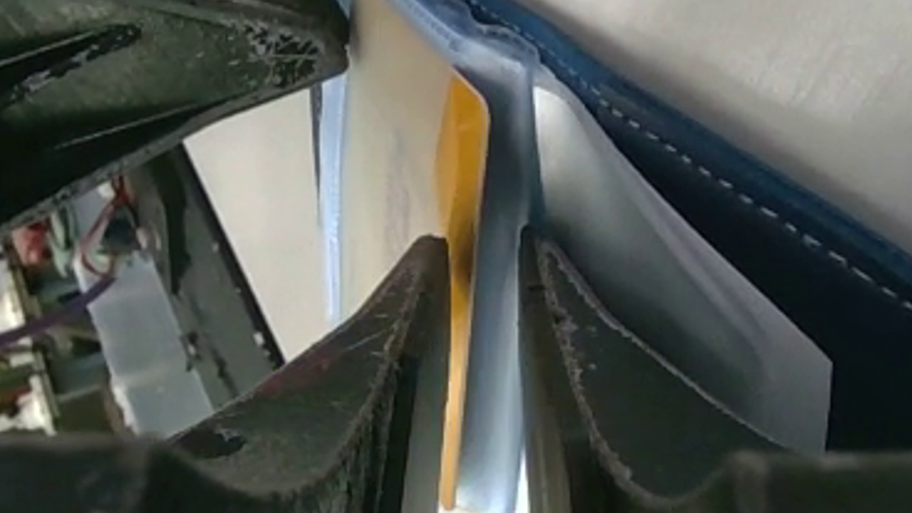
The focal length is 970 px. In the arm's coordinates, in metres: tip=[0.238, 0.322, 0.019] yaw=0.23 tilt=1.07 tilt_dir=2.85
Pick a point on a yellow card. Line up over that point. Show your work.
Yellow card: pixel (415, 120)
Going straight down, the gripper lands at: (493, 251)
Offset right in the picture ≈ -0.025 m
Offset up in the picture ≈ 0.013 m
Picture right, in the arm's axes = (cos(yaw), sin(yaw)) = (cos(0.23), sin(0.23)) = (0.974, 0.228)
Picture up, in the arm's axes = (-sin(yaw), cos(yaw)) = (-0.228, 0.974)
Move = offset right × picture right + offset up × picture up = -0.025 × (0.974, 0.228) + 0.013 × (-0.228, 0.974) = (-0.027, 0.007) m
Goal = tip + move = (0.238, 0.322) + (-0.027, 0.007) = (0.211, 0.329) m
Length of the move = √((-0.027)² + 0.007²) = 0.028 m
Lined up before moving (within 0.02 m)? 0.028 ≥ 0.02, so no
